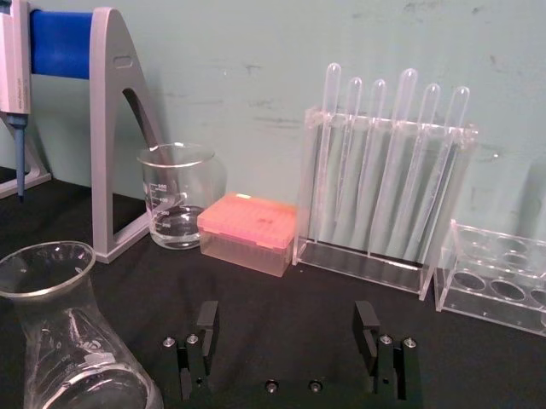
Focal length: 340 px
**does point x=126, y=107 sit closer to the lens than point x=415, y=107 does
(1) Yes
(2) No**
2

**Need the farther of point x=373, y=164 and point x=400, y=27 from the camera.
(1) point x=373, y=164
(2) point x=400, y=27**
1

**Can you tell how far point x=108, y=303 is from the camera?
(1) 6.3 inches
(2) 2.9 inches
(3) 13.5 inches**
3

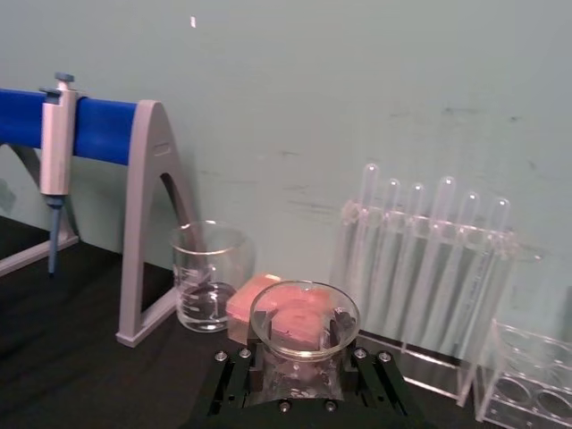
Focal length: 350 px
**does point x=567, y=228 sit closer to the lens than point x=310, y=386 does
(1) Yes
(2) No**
2

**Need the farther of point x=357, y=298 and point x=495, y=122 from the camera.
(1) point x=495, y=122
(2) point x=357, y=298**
2

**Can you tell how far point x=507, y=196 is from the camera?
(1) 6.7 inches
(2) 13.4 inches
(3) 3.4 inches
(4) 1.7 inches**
2

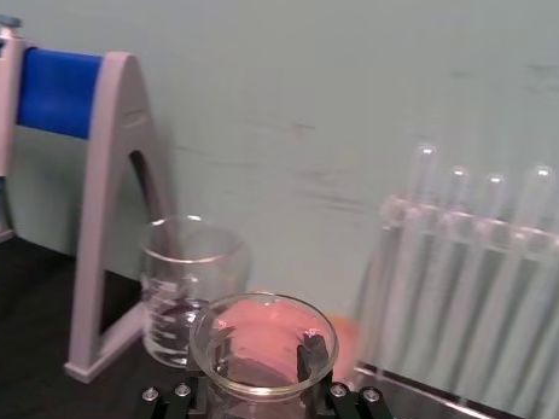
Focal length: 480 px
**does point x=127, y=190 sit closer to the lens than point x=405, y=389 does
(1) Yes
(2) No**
2

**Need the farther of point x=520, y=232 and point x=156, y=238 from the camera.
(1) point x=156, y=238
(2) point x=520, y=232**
1

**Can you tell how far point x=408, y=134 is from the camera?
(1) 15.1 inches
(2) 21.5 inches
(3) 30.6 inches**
1

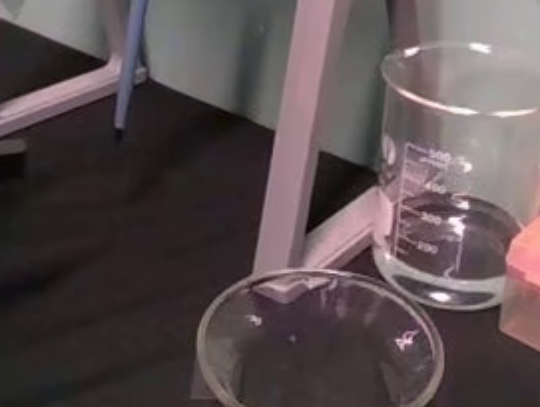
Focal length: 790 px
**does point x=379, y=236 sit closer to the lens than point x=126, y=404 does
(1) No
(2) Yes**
1

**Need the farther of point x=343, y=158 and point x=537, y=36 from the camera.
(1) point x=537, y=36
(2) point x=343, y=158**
2

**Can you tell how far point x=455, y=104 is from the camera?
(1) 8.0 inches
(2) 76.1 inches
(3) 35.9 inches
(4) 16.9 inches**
4

